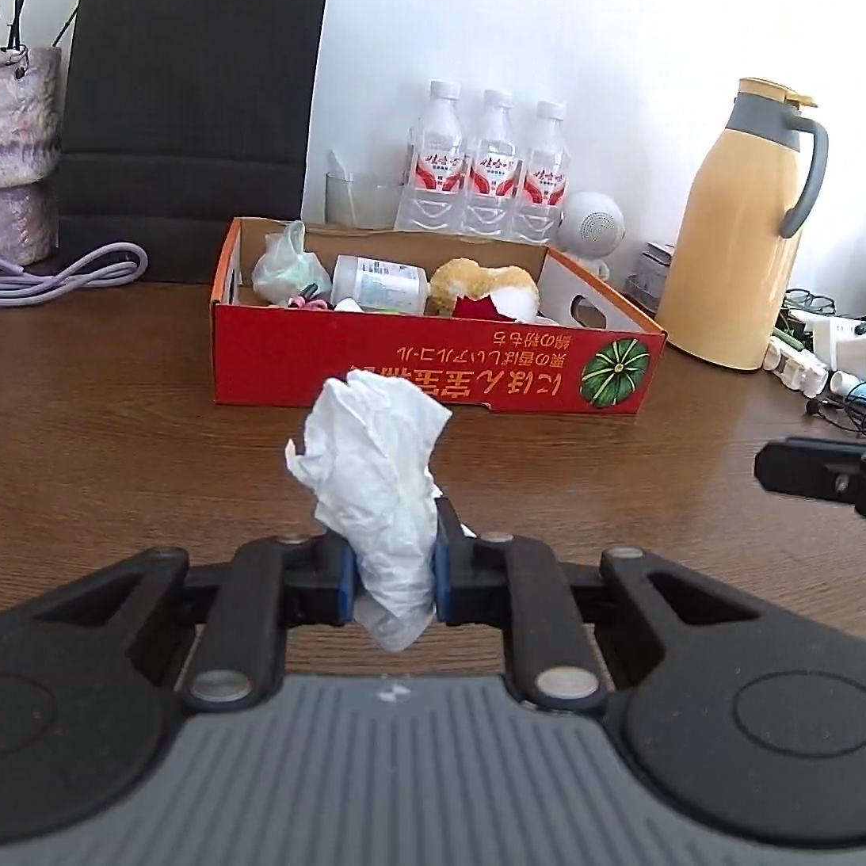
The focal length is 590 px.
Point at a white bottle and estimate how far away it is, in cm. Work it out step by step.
Pixel: (431, 202)
Endpoints: (411, 154), (464, 162)
Apparent size = sqrt((464 - 411)^2 + (162 - 154)^2) = 54 px
True size ≈ 5.8 cm
Distance = focal length * true size / apparent size = 590 * 5.8 / 54 = 63.4 cm
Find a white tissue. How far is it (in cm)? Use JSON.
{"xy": [374, 428], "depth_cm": 11.7}
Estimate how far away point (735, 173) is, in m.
0.51
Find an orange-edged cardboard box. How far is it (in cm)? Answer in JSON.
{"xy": [603, 349], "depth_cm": 40.2}
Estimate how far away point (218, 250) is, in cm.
55.7
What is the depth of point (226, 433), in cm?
34.7
